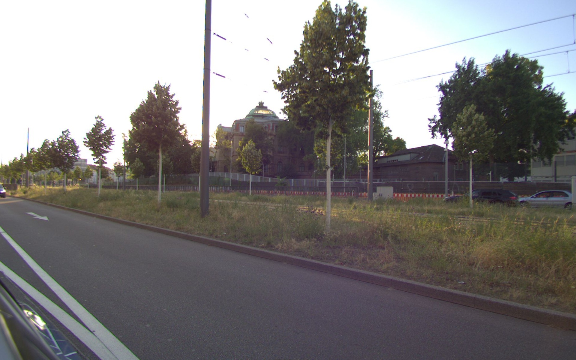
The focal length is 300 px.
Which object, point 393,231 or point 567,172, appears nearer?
point 393,231

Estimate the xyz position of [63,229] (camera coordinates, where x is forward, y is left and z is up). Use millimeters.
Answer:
(9936, 7302, -1626)

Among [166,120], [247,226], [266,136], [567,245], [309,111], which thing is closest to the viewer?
[567,245]

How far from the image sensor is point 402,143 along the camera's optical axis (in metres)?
77.8

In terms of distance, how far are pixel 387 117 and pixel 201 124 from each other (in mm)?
73029

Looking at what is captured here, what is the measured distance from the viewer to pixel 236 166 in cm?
7077

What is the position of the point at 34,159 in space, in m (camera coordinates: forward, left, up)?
(34.35, 28.54, 2.15)

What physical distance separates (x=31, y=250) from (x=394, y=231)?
8.96 m

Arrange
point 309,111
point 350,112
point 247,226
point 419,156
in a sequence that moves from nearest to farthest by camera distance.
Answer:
point 350,112, point 309,111, point 247,226, point 419,156

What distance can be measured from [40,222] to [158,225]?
5763mm

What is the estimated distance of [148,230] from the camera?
9.32 meters

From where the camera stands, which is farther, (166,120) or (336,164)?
(336,164)

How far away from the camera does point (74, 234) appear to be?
8994mm

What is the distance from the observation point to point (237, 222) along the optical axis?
400 inches

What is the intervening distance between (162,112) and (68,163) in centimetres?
2052

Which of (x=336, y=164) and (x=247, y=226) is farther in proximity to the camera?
(x=336, y=164)

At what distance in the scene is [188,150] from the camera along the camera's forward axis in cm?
7141

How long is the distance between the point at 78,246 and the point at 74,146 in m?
26.2

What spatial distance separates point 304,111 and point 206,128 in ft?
16.9

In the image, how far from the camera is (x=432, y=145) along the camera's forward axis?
212 feet

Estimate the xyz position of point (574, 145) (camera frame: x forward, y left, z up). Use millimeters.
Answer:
(34110, -33148, 3655)

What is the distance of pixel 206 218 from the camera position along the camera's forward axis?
10.1m

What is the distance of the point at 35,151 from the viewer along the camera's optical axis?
4189 centimetres
